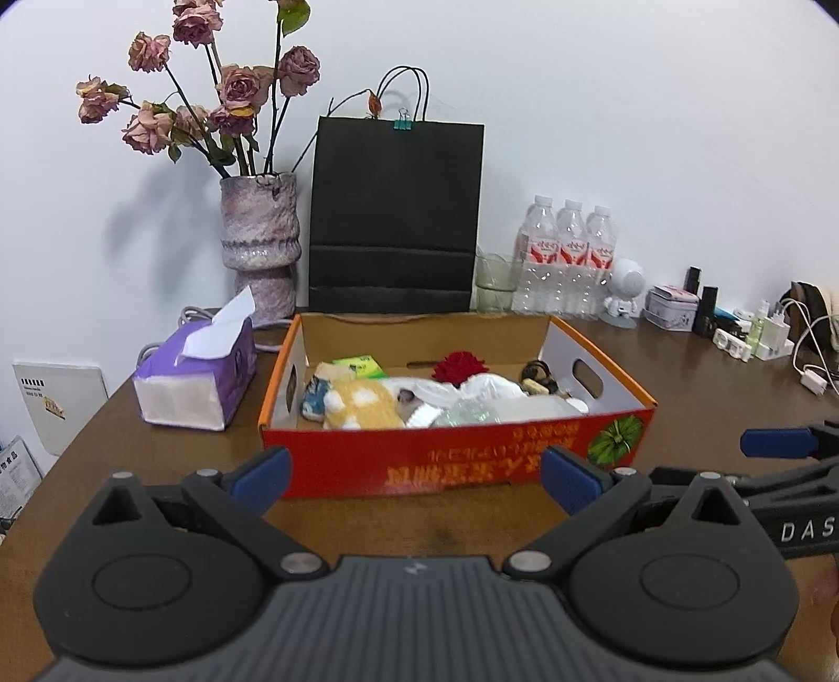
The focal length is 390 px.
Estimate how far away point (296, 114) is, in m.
0.566
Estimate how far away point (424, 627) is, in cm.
4.4
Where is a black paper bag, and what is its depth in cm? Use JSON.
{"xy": [394, 197], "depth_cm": 54.9}
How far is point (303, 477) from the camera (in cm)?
27.0
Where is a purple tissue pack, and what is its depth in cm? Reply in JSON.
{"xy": [179, 392], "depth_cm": 32.3}
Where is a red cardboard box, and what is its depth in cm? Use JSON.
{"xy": [403, 460], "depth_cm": 27.4}
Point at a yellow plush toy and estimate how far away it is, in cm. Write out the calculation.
Pixel: (359, 403)
Opposite edges: (324, 405), (396, 403)
Size in the image = sqrt((396 - 324)^2 + (405 - 403)^2) = 72 px
Actual size ≈ 6.1 cm
Depth = focal length * actual size / size in the image = 390 * 6.1 / 72 = 33.0 cm
